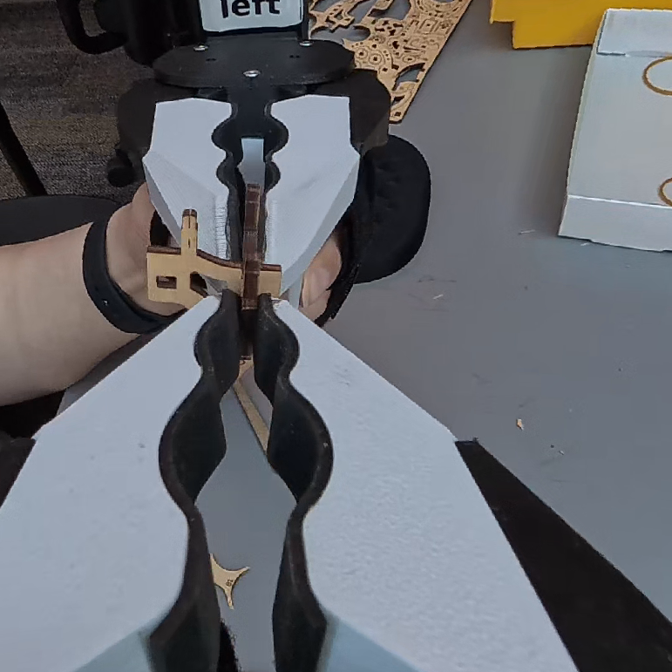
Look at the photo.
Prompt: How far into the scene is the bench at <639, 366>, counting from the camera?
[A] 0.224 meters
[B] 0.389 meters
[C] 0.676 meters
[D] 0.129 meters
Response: [B]

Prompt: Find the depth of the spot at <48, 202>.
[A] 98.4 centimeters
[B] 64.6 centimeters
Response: [B]

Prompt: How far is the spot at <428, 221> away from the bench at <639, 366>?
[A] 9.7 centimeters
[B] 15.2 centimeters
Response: [B]

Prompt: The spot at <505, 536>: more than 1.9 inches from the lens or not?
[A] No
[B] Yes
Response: [B]

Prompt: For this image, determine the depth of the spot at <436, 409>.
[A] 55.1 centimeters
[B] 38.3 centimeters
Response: [B]

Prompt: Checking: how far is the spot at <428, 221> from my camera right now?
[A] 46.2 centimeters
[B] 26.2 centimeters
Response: [A]

